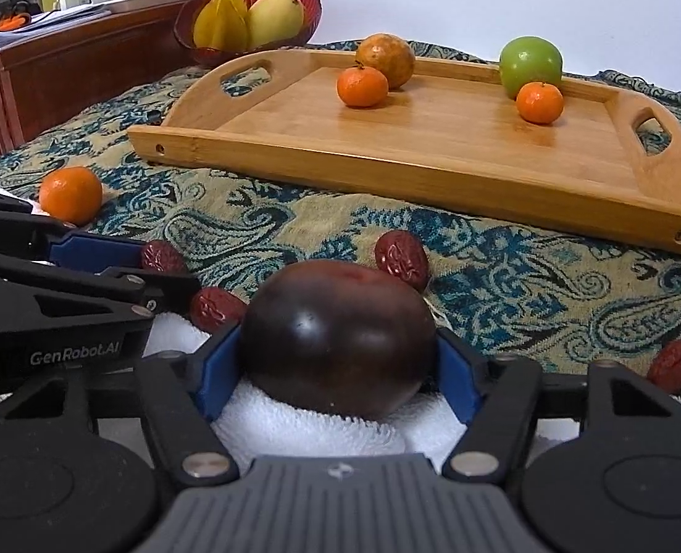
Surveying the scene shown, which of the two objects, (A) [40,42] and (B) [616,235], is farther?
(A) [40,42]

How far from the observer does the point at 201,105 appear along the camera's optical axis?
319 mm

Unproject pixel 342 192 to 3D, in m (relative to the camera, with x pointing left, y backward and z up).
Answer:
(-0.001, -0.257, 0.047)

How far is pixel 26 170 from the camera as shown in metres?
0.333

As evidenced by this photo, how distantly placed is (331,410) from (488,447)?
0.213ft

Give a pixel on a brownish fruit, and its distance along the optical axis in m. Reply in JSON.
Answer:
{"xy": [386, 58], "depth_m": 0.357}

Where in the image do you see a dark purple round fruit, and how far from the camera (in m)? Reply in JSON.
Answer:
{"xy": [338, 337], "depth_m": 0.117}

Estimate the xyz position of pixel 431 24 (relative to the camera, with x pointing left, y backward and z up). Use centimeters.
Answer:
(-15.5, -68.6, 42.2)

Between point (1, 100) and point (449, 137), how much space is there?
1.726ft

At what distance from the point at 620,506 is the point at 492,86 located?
424 mm

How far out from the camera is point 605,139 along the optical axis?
0.975 ft

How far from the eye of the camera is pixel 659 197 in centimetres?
21.6

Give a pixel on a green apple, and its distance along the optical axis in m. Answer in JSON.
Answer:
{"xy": [531, 61], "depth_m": 0.330}

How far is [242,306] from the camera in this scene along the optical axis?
0.186 metres

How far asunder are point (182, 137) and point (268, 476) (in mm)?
259

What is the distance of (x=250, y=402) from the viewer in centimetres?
12.9

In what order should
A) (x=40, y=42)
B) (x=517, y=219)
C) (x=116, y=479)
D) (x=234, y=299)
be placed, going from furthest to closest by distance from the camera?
(x=40, y=42) → (x=517, y=219) → (x=234, y=299) → (x=116, y=479)

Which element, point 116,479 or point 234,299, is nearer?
point 116,479

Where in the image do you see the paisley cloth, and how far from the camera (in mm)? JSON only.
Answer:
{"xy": [533, 273], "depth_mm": 202}

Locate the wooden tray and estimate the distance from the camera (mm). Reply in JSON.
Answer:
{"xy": [446, 173], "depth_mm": 222}

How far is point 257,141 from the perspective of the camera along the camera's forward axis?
10.05 inches

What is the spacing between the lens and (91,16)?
0.514 metres
